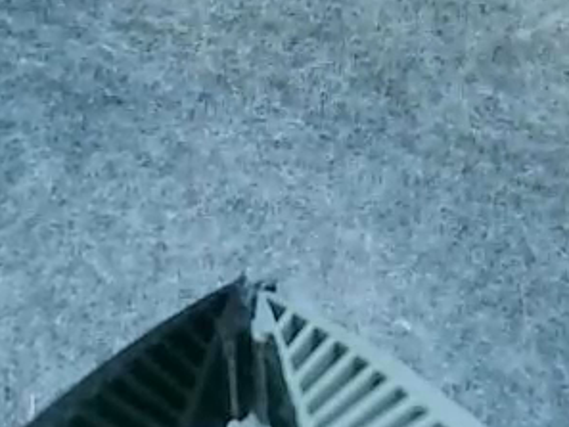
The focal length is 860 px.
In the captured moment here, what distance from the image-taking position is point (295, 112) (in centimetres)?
18.9

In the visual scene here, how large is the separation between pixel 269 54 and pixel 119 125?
3.6 centimetres

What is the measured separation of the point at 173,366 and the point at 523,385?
0.336ft

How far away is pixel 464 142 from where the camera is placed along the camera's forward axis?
0.624 feet

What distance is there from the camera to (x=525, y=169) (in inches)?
7.50

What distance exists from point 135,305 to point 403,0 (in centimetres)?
8.9

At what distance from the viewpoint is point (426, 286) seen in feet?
0.62

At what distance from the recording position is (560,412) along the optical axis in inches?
7.37

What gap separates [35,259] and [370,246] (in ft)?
0.23

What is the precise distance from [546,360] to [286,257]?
0.06 metres

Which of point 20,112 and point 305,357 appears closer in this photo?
point 305,357

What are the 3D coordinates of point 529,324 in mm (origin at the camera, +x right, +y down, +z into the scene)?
(53, 24, 188)

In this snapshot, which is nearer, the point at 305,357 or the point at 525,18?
the point at 305,357

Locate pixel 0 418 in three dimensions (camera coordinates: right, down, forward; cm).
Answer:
(-5.9, 4.2, 18.4)

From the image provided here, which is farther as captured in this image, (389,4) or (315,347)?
(389,4)

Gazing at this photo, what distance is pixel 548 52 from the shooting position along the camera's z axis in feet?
0.63

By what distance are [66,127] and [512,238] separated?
0.10 metres

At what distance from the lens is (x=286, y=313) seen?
0.395 feet

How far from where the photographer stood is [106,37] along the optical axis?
19.0cm

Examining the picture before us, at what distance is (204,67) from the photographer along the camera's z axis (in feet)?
0.62

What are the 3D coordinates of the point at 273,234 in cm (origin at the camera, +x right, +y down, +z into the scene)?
(-0.2, 0.5, 18.8)
